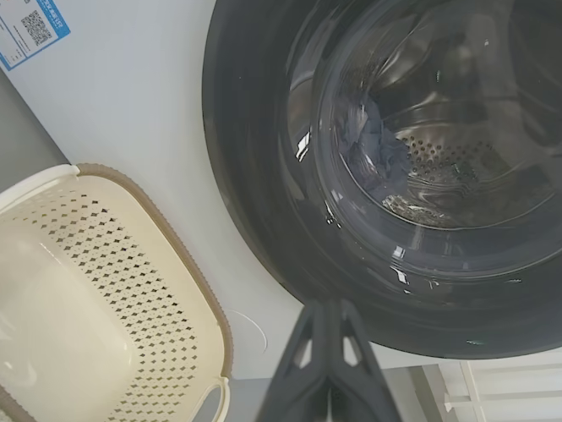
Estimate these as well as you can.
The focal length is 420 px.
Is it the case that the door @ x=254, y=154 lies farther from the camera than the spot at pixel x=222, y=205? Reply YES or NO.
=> NO
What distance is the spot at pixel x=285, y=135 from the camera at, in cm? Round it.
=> 38
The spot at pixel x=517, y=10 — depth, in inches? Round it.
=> 13
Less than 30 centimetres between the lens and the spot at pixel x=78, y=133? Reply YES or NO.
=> NO
